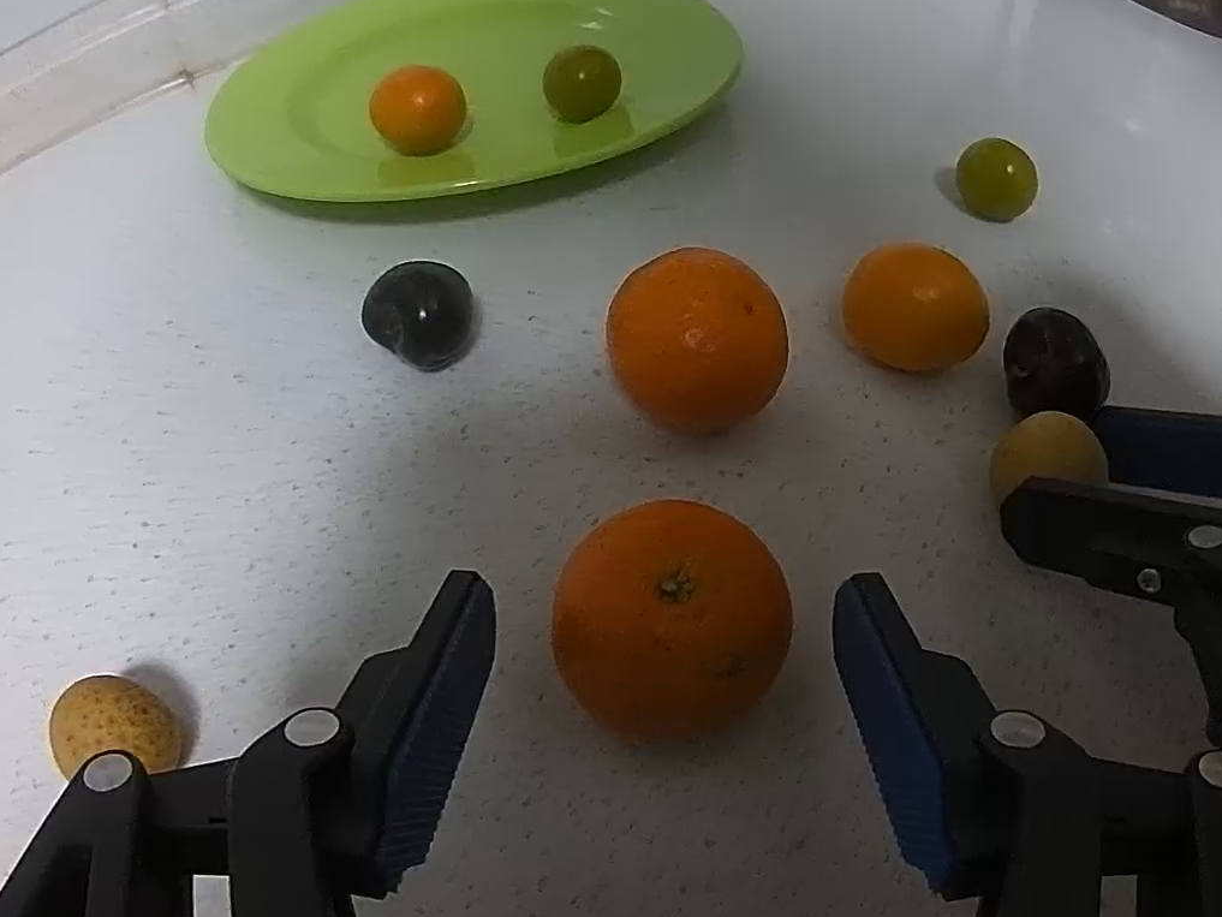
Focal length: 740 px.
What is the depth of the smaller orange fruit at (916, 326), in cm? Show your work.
Physical size ~ 3.2 cm
Edges: (916, 243), (916, 375)
Size in pixels = 375 - 243 = 132 px
Distance from the camera = focal length * physical size / size in pixels = 740 * 3.2 / 132 = 17.9 cm
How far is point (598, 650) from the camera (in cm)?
10.7
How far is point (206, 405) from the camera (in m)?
0.171
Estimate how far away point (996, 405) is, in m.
0.177
